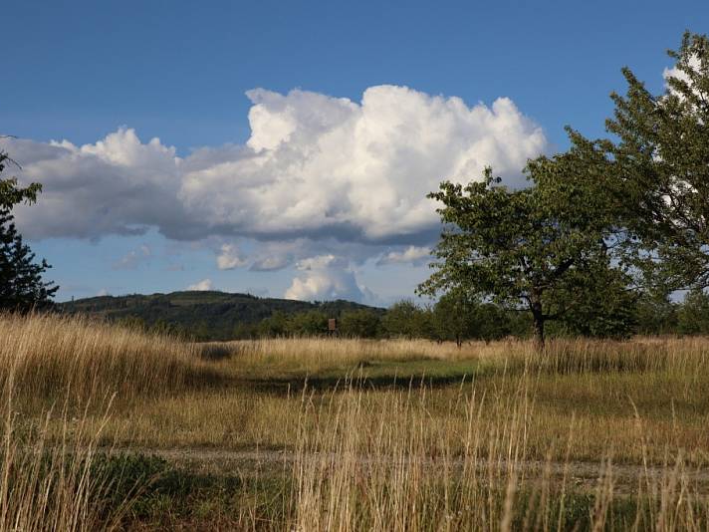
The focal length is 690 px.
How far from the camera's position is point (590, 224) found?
24.7 metres

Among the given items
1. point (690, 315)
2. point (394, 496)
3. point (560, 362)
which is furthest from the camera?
point (690, 315)

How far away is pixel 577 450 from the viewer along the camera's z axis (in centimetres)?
1022

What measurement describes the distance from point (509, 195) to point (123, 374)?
15.5m

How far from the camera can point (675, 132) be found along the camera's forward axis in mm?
19710

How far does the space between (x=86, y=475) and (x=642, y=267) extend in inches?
765

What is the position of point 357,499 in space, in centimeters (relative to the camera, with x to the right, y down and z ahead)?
(3, 206, 606)

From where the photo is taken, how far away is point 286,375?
2703 centimetres

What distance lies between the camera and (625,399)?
15.8 meters

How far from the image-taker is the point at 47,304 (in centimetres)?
3566

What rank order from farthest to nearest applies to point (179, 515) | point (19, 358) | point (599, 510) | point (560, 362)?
point (560, 362) → point (19, 358) → point (179, 515) → point (599, 510)

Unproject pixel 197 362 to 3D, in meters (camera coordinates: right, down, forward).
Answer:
(-4.98, 3.05, 21.75)

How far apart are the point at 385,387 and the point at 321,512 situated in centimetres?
1417

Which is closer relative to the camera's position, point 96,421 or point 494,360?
point 96,421

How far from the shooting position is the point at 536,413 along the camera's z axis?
13.3 meters

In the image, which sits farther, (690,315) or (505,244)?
(690,315)

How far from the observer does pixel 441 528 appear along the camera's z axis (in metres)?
4.57

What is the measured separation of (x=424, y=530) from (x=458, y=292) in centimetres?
2008

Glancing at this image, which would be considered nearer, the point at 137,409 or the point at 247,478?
the point at 247,478

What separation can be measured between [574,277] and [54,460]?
2138 cm

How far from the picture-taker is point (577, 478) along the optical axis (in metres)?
8.27

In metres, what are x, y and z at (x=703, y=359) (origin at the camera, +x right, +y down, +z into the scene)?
(10.22, 2.73, 20.14)

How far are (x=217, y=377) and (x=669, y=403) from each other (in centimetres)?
1283
